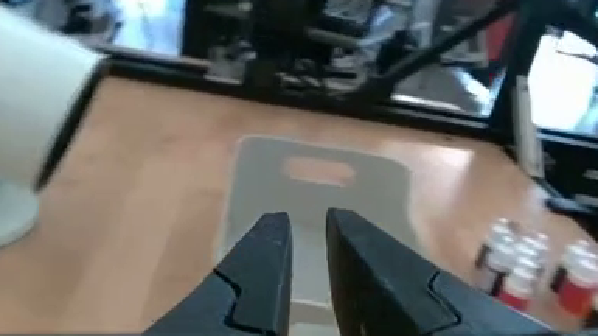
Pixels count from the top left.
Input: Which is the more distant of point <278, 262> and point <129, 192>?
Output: point <129, 192>
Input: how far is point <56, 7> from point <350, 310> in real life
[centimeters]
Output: 398.7
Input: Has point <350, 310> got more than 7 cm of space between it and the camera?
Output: Yep
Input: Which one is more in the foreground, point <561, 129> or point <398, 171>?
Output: point <398, 171>
